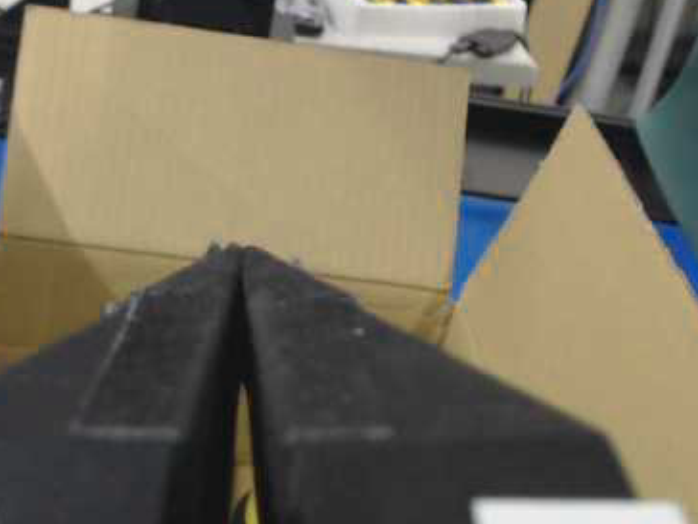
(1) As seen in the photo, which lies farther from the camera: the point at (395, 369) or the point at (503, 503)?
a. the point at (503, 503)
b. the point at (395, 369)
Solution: b
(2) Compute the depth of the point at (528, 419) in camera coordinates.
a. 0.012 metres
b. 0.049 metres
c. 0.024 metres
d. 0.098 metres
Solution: d
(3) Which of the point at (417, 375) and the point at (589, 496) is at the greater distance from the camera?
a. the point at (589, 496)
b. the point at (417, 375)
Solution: b
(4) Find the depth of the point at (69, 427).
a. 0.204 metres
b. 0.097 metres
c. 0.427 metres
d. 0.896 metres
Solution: b
